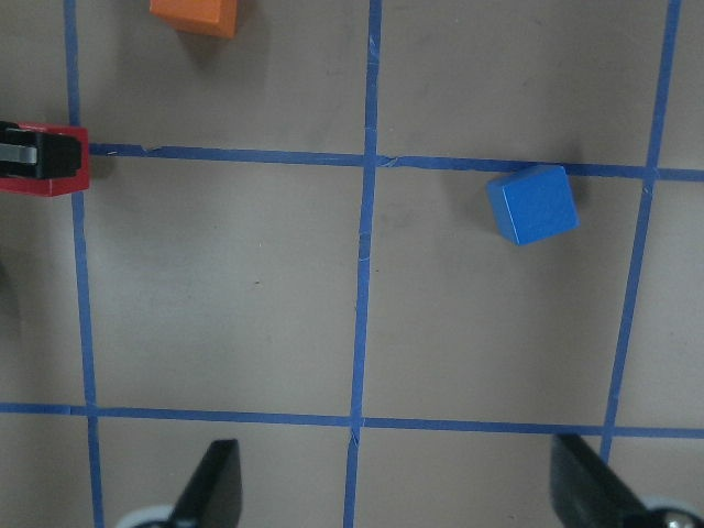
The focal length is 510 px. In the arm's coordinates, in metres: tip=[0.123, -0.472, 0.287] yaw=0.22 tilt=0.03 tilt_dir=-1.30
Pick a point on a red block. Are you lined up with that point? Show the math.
Red block: at (57, 187)
Where the gripper would land: (368, 284)
Offset right in the picture ~ -0.220 m
Offset up in the picture ~ 0.088 m
Picture right, in the arm's axes = (cos(yaw), sin(yaw)) = (cos(0.22), sin(0.22)) = (0.976, 0.218)
Picture up, in the arm's axes = (-sin(yaw), cos(yaw)) = (-0.218, 0.976)
Move = offset right * picture right + offset up * picture up = -0.220 * (0.976, 0.218) + 0.088 * (-0.218, 0.976) = (-0.234, 0.038) m
Target = tip + move = (0.123, -0.472) + (-0.234, 0.038) = (-0.111, -0.434) m
Length of the move = sqrt((-0.234)**2 + 0.038**2) = 0.237 m
Lined up (within 0.02 m)? 0.237 >= 0.02, so no
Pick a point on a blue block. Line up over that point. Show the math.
Blue block: at (534, 205)
Where the gripper would land: (368, 284)
Offset right in the picture ~ 0.124 m
Offset up in the picture ~ 0.066 m
Picture right, in the arm's axes = (cos(yaw), sin(yaw)) = (cos(0.22), sin(0.22)) = (0.976, 0.218)
Picture up, in the arm's axes = (-sin(yaw), cos(yaw)) = (-0.218, 0.976)
Move = offset right * picture right + offset up * picture up = 0.124 * (0.976, 0.218) + 0.066 * (-0.218, 0.976) = (0.107, 0.091) m
Target = tip + move = (0.123, -0.472) + (0.107, 0.091) = (0.230, -0.381) m
Length of the move = sqrt(0.107**2 + 0.091**2) = 0.140 m
Lined up before moving (within 0.02 m)? 0.140 >= 0.02, so no
